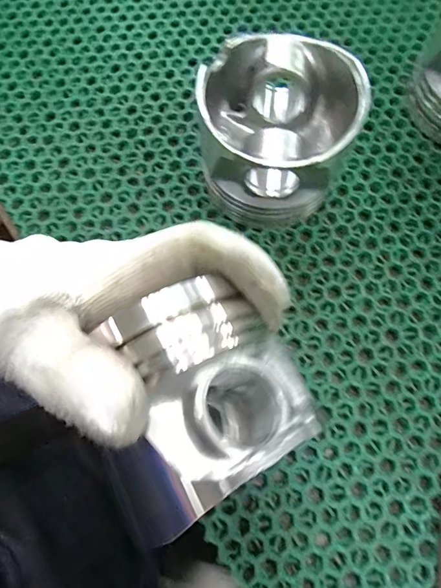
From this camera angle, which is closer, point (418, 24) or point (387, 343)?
point (387, 343)

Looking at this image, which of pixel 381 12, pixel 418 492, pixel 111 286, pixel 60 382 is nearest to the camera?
pixel 60 382

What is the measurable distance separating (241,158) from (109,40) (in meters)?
0.200

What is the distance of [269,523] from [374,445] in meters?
0.072

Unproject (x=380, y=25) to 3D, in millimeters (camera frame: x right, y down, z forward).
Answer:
(130, -219, 313)

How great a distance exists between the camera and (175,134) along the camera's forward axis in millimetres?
281

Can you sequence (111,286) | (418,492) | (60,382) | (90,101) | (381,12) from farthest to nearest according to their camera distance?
(381,12), (90,101), (418,492), (111,286), (60,382)

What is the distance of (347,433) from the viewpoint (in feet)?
0.721

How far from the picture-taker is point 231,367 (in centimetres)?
13.8

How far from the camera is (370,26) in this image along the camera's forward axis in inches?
12.35

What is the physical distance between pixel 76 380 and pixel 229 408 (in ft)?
0.169

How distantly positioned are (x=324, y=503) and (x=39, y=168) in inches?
11.06

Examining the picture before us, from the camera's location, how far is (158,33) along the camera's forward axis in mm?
309

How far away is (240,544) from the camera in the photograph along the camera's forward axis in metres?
0.203

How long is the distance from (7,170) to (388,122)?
27.7 centimetres

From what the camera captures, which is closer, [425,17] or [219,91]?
[219,91]

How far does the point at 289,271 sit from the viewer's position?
0.815ft

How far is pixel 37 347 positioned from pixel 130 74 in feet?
0.829

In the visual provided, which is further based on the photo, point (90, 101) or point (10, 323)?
point (90, 101)

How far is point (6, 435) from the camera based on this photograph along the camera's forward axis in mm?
286

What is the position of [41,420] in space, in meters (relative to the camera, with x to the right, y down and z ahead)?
(-0.137, 0.097, 0.294)

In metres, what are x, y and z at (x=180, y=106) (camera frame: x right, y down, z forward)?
(-0.030, -0.139, 0.285)

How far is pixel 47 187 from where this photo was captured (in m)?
0.267
